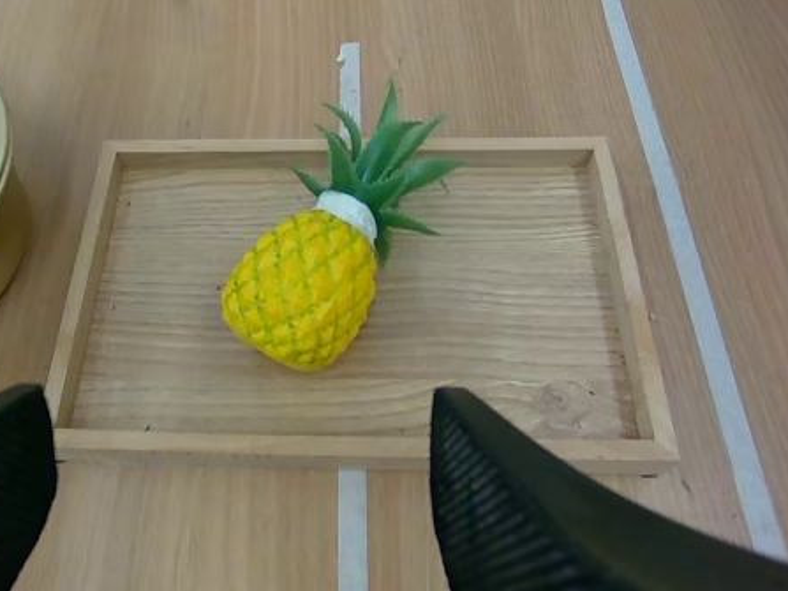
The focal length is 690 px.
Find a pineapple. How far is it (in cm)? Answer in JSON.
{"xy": [300, 293], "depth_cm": 26.7}
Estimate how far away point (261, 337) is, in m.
0.27
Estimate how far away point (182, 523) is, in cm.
28.8
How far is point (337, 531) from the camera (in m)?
0.28
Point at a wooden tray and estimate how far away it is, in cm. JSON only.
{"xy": [519, 307], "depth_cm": 31.8}
